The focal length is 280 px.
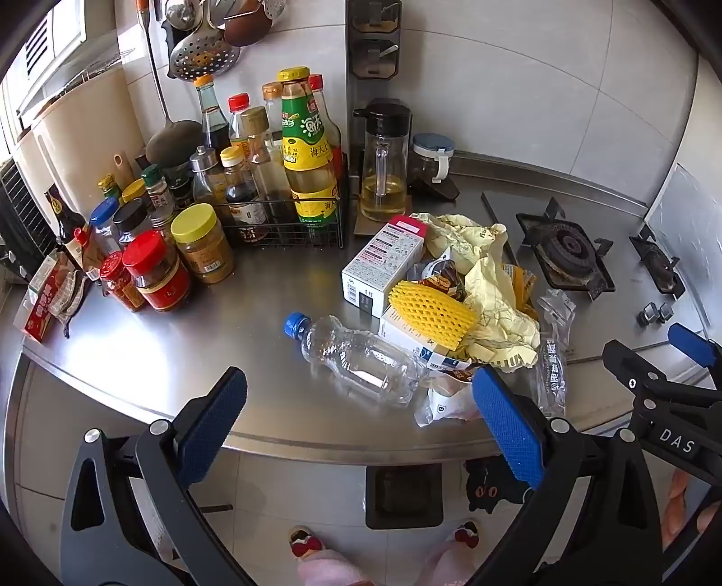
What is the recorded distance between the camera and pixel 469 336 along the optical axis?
0.308 metres

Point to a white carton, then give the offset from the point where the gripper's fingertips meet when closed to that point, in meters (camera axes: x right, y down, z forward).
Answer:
(384,261), offset (0.028, -0.070, 0.207)

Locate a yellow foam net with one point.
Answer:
(430, 313)

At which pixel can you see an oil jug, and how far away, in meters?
(384, 166), 0.351 meters

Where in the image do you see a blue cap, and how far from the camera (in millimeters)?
[294,323], 303 millimeters

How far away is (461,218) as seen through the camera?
0.410 meters

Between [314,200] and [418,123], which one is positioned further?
[418,123]

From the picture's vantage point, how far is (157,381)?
29.1cm

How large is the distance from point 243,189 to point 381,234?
0.686 ft

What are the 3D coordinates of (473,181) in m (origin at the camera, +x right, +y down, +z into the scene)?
(0.261, -0.254, 0.576)

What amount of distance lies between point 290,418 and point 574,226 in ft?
2.152

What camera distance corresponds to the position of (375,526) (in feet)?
1.629

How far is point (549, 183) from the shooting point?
1.886ft

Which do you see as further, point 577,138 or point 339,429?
point 577,138

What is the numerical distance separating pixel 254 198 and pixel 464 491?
115.7 cm

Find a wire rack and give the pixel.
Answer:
(289,221)

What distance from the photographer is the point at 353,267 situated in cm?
33.2

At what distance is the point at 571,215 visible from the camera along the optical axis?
20.23 inches

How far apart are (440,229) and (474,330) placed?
15.8cm

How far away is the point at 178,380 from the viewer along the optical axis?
29.6cm

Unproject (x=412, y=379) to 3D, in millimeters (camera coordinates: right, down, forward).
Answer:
(52, 92, 272)

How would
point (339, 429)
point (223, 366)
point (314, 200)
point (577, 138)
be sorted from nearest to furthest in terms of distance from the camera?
point (339, 429) < point (223, 366) < point (314, 200) < point (577, 138)
